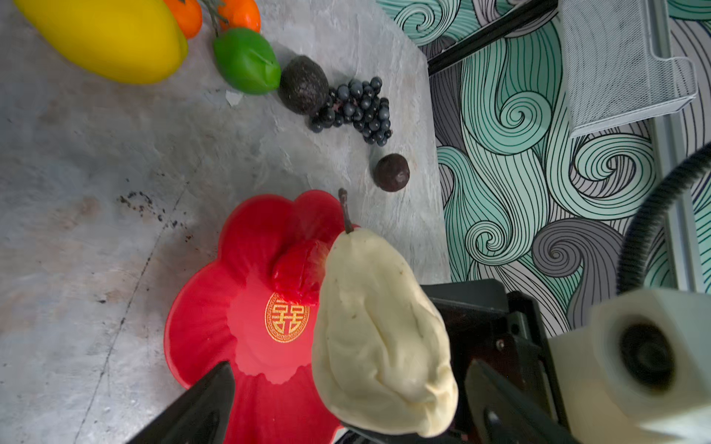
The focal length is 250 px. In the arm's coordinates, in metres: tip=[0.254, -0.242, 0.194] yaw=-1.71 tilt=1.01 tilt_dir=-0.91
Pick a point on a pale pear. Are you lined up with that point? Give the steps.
Pale pear: at (380, 334)
Where the gripper would land if lowered vertically: (348, 372)
Offset right in the image ≈ 0.006 m
Offset up in the image ≈ 0.013 m
Image right, in the arm's axes = (cos(yaw), sin(yaw)) = (cos(-1.71), sin(-1.71)) = (-0.139, -0.990)
Image up, in the arm's axes = (-sin(yaw), cos(yaw)) = (0.990, -0.139)
Move = offset right · image right + offset up · image up = 0.006 · (-0.139, -0.990) + 0.013 · (0.990, -0.139) = (0.012, -0.008) m
New position = tip + move = (0.254, -0.242) + (0.012, -0.008) = (0.266, -0.250) m
Distance to move = √(0.012² + (-0.008)²) = 0.014 m
Lined up (within 0.02 m)? 0.014 < 0.02, so yes
